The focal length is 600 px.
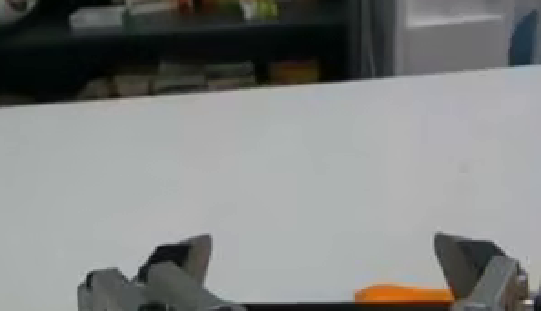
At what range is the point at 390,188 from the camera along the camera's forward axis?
0.330 metres

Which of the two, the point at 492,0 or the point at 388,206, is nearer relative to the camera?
the point at 388,206

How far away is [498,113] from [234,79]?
1.374 m

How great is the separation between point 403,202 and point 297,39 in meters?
1.461

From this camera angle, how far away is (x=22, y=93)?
5.957 ft

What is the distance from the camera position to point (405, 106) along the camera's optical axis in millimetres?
403

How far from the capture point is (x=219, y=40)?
5.681 ft

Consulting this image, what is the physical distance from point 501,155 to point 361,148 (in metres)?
0.083

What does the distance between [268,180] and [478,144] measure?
129mm

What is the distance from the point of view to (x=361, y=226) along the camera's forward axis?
12.08 inches

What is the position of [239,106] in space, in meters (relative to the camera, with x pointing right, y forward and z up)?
(-0.021, 0.422, 0.035)

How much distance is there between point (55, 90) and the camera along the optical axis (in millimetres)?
1819

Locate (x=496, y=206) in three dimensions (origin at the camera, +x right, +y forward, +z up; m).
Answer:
(0.118, 0.310, -0.027)

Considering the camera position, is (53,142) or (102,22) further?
(102,22)

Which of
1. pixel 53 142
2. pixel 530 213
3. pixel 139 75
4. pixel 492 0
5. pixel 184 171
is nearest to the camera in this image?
pixel 530 213

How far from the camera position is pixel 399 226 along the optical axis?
30.4cm

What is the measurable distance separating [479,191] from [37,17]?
59.34 inches

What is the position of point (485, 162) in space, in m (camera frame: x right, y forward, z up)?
(0.124, 0.341, -0.004)

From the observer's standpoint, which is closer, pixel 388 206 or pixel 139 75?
pixel 388 206

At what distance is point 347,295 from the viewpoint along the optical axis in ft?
0.889

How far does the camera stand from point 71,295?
286 mm

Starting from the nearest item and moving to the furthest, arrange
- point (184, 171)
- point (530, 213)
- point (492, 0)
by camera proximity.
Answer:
point (530, 213) → point (184, 171) → point (492, 0)

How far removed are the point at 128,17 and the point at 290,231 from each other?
1335 millimetres
